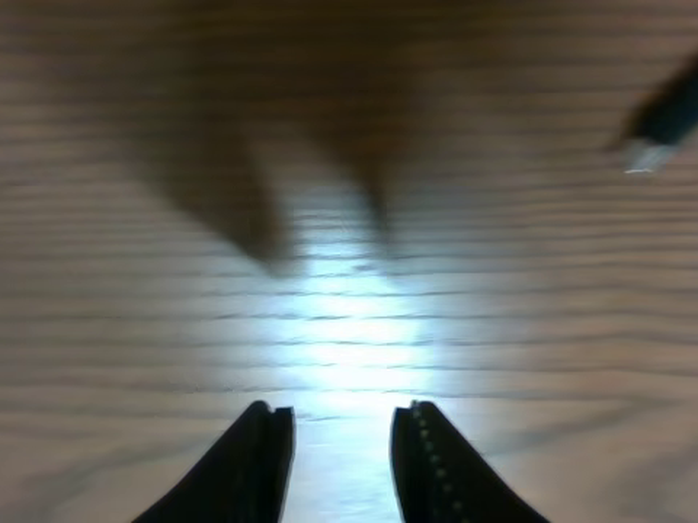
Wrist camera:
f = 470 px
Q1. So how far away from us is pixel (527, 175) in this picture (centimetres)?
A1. Maybe 11.2 centimetres.

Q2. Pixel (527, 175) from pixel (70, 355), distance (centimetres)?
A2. Approximately 12.8 centimetres.

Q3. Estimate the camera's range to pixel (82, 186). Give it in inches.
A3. 4.2 inches from the camera.

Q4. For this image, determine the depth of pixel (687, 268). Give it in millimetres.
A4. 125 millimetres or so.

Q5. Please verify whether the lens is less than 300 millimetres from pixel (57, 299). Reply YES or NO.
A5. YES

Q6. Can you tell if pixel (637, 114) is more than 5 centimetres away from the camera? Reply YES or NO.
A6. YES

